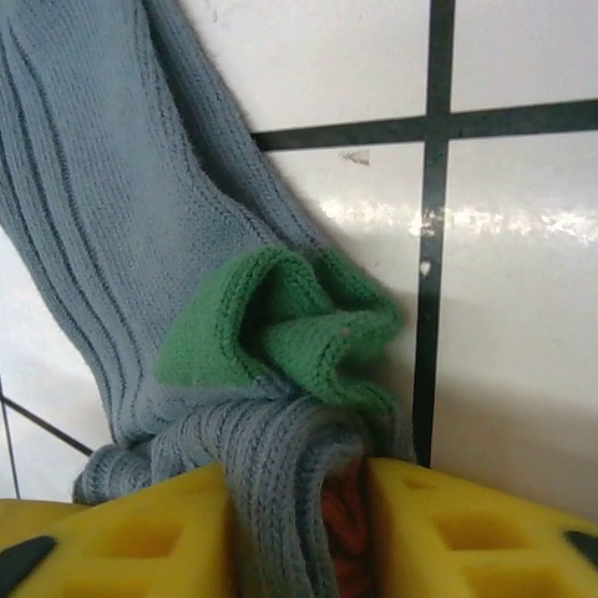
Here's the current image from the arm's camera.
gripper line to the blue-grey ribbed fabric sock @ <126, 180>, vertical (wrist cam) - Up by 0.047 m.
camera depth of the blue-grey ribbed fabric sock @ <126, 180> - 0.117 m.
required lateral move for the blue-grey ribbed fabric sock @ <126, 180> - Left.
